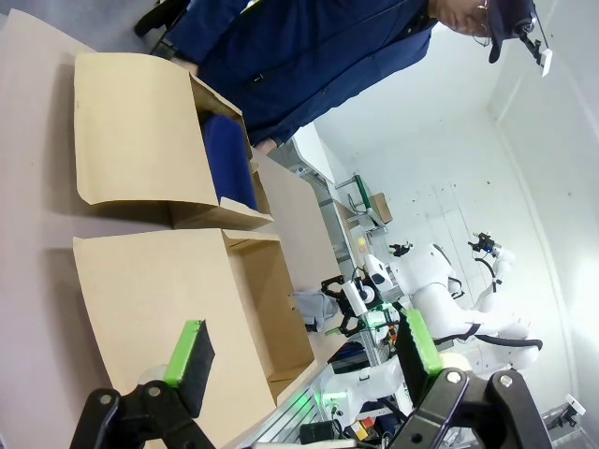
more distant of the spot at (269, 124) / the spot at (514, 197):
the spot at (514, 197)
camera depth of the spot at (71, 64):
0.3 m
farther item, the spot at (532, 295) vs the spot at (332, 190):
the spot at (532, 295)
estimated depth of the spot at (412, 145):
3.6 m
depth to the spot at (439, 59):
2.6 m
